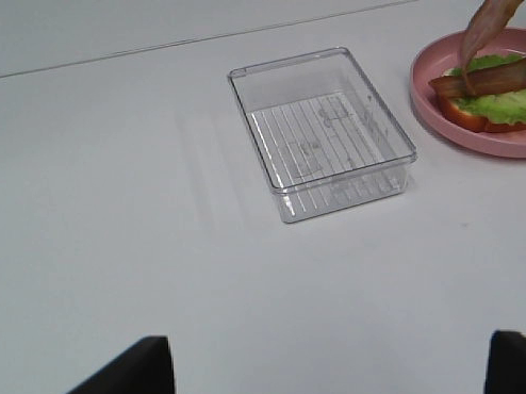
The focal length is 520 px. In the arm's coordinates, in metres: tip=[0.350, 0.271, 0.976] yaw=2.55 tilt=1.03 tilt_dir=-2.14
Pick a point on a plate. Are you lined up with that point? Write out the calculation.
Plate: at (511, 144)
Where the gripper would land if lowered straight down: below the picture
Error right in the picture ≈ 0.171 m
Error up in the picture ≈ 0.322 m
Picture right, in the arm's axes = (cos(yaw), sin(yaw)) = (cos(2.55), sin(2.55)) = (-0.830, 0.558)
Picture up, in the arm's axes = (-sin(yaw), cos(yaw)) = (-0.558, -0.830)
Move = error right × picture right + error up × picture up = 0.171 × (-0.830, 0.558) + 0.322 × (-0.558, -0.830) = (-0.322, -0.172) m
New position = tip + move = (0.350, 0.271) + (-0.322, -0.172) = (0.028, 0.099) m
Distance to move = √((-0.322)² + (-0.172)²) = 0.365 m
Lined up (within 0.02 m)? 0.365 ≥ 0.02, so no
